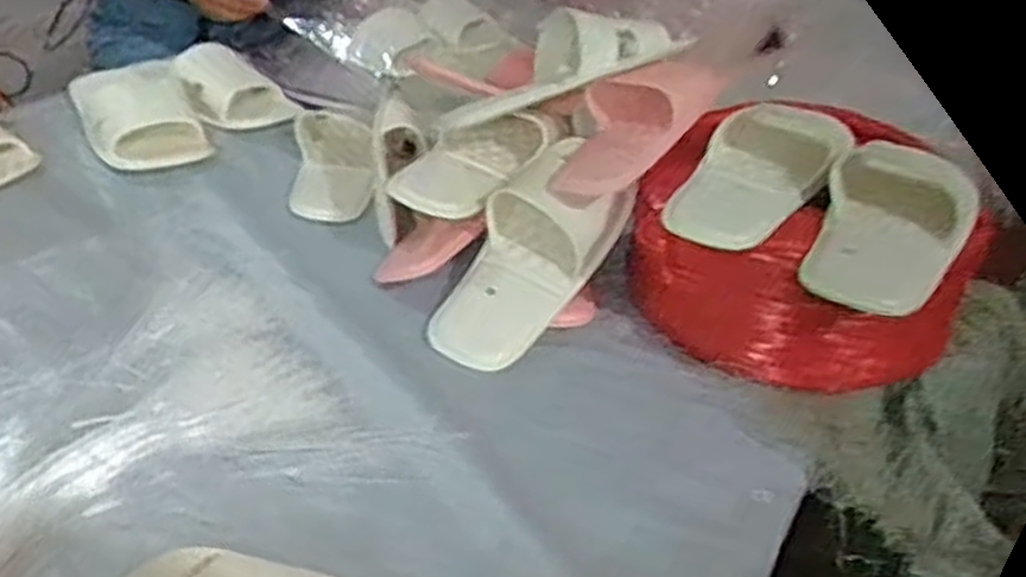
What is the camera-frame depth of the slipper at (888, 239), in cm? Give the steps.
Opposite edges: (918, 148), (866, 313)
Real span across the view ≈ 13.3 cm
Span in pixels = √((918 - 866)² + (313 - 148)²) = 173 px
Focal length ≈ 950 px
Depth = focal length · real span / span in pixels = 950 · 13.3 / 173 = 73.0 cm
